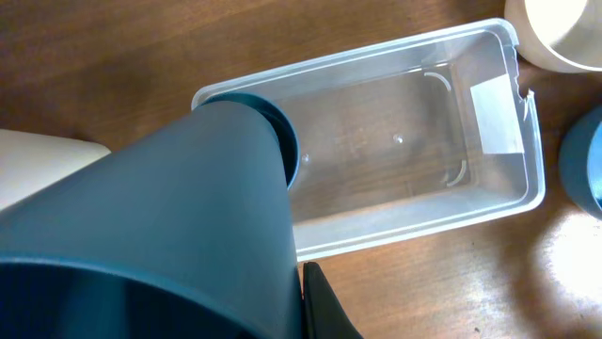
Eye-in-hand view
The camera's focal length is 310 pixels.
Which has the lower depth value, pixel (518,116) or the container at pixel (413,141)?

Pixel (518,116).

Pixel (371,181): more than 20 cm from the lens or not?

Yes.

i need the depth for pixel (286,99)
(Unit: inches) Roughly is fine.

15 in.

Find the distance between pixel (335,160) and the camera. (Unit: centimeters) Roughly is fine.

39 cm.

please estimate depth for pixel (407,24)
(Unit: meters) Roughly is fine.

0.38 m.

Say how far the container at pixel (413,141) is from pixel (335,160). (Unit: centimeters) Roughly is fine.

10 cm.

